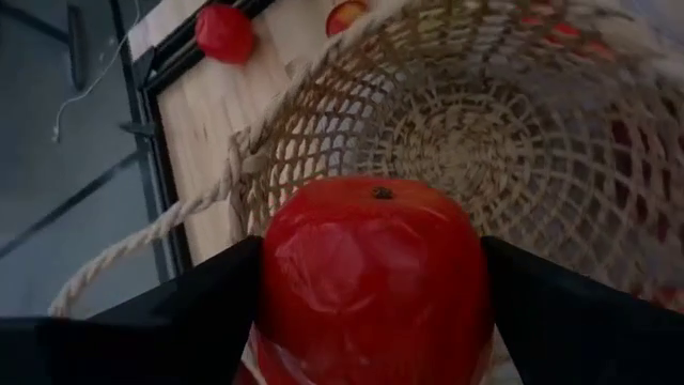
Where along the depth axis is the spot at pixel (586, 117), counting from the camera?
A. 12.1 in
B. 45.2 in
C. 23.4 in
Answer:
A. 12.1 in
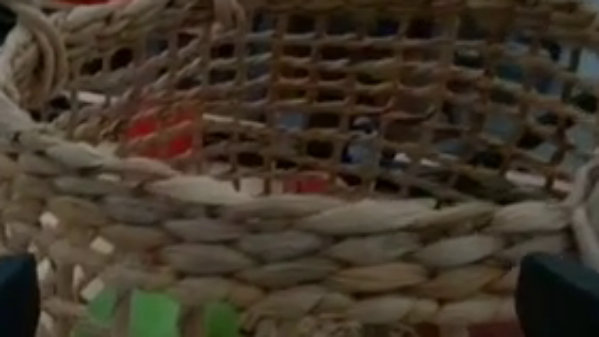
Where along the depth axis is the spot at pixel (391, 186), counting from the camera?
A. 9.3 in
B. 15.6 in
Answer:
B. 15.6 in
